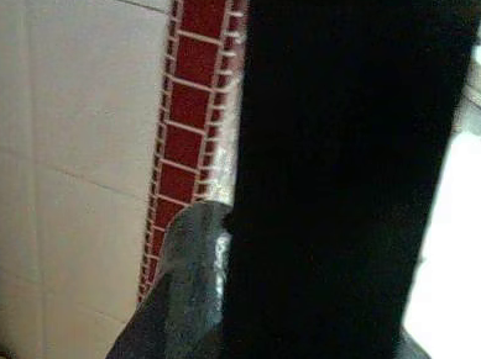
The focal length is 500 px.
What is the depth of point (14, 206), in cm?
74.5
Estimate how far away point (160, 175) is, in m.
0.615
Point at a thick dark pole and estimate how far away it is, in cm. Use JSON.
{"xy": [366, 14], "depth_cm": 4.7}
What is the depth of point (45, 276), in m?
0.802
